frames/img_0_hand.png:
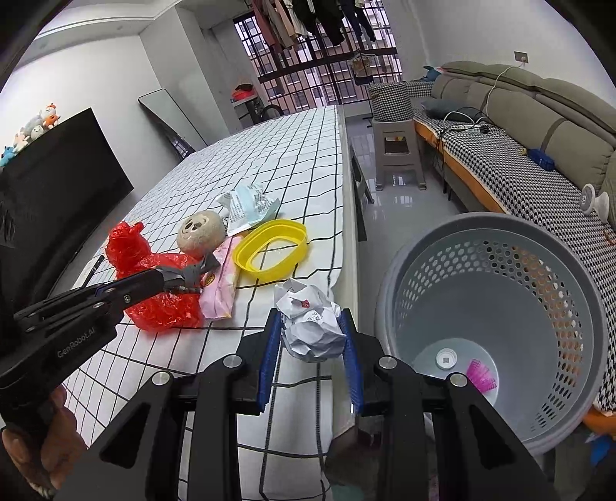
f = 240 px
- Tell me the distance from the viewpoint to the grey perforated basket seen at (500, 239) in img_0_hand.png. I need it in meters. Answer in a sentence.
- The depth of the grey perforated basket seen at (500, 239) in img_0_hand.png is 0.223 m.
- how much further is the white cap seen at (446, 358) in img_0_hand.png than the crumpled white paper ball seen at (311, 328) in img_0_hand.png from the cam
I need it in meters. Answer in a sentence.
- The extra depth of the white cap seen at (446, 358) in img_0_hand.png over the crumpled white paper ball seen at (311, 328) in img_0_hand.png is 0.245 m.
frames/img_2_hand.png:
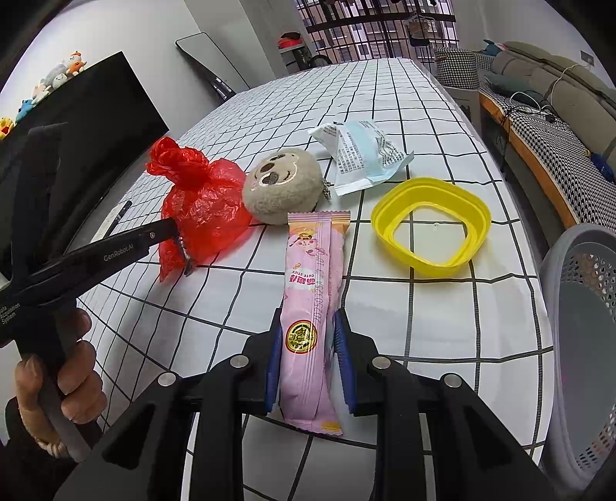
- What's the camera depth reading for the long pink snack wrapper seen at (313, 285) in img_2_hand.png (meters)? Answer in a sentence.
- The long pink snack wrapper seen at (313, 285) in img_2_hand.png lies at roughly 0.112 m from the camera.
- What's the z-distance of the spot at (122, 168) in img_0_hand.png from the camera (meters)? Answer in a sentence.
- The depth of the spot at (122, 168) in img_0_hand.png is 1.308 m.
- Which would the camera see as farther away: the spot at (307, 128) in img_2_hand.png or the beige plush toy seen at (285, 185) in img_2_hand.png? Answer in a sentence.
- Of the spot at (307, 128) in img_2_hand.png and the beige plush toy seen at (285, 185) in img_2_hand.png, the one sitting further away is the spot at (307, 128) in img_2_hand.png.
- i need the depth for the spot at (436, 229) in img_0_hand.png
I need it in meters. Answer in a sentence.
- The range from the camera to the spot at (436, 229) in img_0_hand.png is 0.230 m.
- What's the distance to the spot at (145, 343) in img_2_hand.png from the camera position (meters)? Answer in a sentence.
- Looking through the camera, the spot at (145, 343) in img_2_hand.png is about 0.165 m away.
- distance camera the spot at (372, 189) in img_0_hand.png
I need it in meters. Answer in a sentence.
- The camera is separated from the spot at (372, 189) in img_0_hand.png by 1.642 m.
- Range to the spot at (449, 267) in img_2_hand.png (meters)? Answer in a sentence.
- The spot at (449, 267) in img_2_hand.png sits 0.112 m from the camera.
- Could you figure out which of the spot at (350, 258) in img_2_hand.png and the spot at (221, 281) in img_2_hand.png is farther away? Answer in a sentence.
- Of the two, the spot at (350, 258) in img_2_hand.png and the spot at (221, 281) in img_2_hand.png, the farther is the spot at (221, 281) in img_2_hand.png.
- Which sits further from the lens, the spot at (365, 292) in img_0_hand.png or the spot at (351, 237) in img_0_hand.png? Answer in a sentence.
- For the spot at (351, 237) in img_0_hand.png versus the spot at (365, 292) in img_0_hand.png, the deeper object is the spot at (365, 292) in img_0_hand.png.
